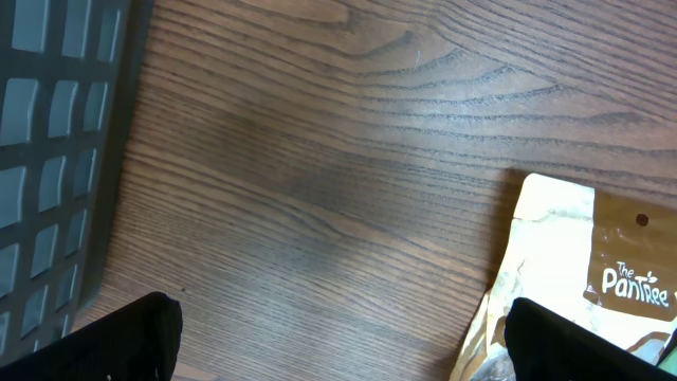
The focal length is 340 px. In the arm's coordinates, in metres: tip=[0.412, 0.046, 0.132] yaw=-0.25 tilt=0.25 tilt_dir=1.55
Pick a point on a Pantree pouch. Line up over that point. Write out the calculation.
Pantree pouch: at (588, 264)
Where the gripper would land: (351, 197)
Error right in the picture ~ 0.137 m
Error up in the picture ~ -0.028 m
Picture right, in the arm's axes = (cos(yaw), sin(yaw)) = (cos(-0.25), sin(-0.25)) = (0.969, -0.247)
Picture up, in the arm's axes = (-sin(yaw), cos(yaw)) = (0.247, 0.969)
Move = error right * picture right + error up * picture up = 0.137 * (0.969, -0.247) + (-0.028) * (0.247, 0.969) = (0.126, -0.061) m
New position = tip + move = (0.412, 0.046) + (0.126, -0.061) = (0.538, -0.015) m
Length of the move = sqrt(0.126**2 + (-0.061)**2) = 0.140 m
Lined up before the move (within 0.02 m)? 0.140 >= 0.02, so no
